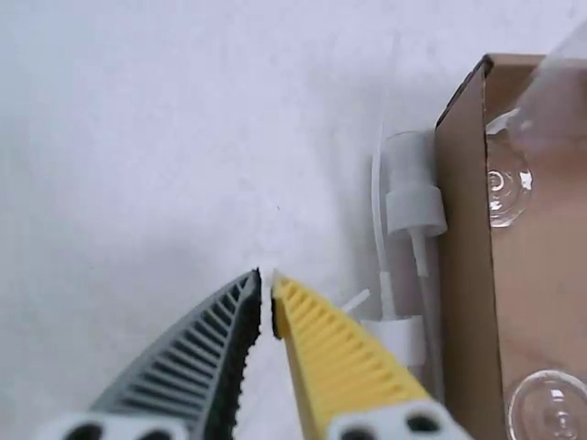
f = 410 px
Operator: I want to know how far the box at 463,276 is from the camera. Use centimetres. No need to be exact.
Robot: 15 cm.
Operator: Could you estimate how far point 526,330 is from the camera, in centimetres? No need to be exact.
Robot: 17 cm.
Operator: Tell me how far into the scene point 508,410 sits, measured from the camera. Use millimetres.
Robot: 158 mm.
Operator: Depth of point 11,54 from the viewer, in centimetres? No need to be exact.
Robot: 20 cm.
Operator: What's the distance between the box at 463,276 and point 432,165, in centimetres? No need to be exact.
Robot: 5 cm.
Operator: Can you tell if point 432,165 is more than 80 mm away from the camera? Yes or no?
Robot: Yes.
